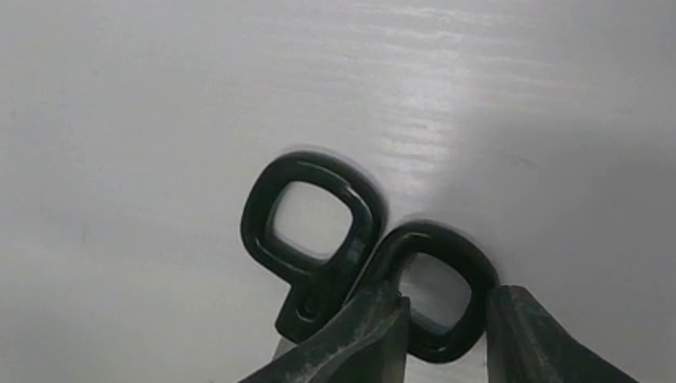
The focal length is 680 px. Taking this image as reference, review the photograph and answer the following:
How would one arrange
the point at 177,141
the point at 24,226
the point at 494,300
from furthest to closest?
1. the point at 24,226
2. the point at 177,141
3. the point at 494,300

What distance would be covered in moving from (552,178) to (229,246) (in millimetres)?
82

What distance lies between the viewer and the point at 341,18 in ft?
0.474

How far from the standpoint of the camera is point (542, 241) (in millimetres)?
145

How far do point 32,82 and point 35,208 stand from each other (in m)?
0.034

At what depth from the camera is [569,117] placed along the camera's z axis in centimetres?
13.4

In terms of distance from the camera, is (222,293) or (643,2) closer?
(643,2)

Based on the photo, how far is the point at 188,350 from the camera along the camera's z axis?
192mm

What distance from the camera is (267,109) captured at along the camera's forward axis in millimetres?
158

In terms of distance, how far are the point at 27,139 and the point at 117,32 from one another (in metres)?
0.041

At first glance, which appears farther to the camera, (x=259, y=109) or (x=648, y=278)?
(x=259, y=109)

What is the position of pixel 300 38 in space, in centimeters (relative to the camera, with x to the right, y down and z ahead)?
(-0.7, -3.3, 15.0)

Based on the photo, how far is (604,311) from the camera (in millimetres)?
145

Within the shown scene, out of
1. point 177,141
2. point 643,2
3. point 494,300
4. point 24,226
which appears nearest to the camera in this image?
point 643,2

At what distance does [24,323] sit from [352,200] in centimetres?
11.3

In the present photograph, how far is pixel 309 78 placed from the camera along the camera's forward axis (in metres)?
0.152

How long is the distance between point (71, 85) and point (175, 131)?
28 millimetres

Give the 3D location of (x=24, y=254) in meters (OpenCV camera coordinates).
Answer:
(-0.083, 0.017, 0.200)

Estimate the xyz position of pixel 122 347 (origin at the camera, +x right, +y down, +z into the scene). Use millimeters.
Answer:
(-59, 44, 200)

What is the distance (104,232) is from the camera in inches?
7.38

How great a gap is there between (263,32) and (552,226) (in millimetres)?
75

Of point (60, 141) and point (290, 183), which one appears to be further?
point (60, 141)

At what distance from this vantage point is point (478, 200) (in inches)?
5.80
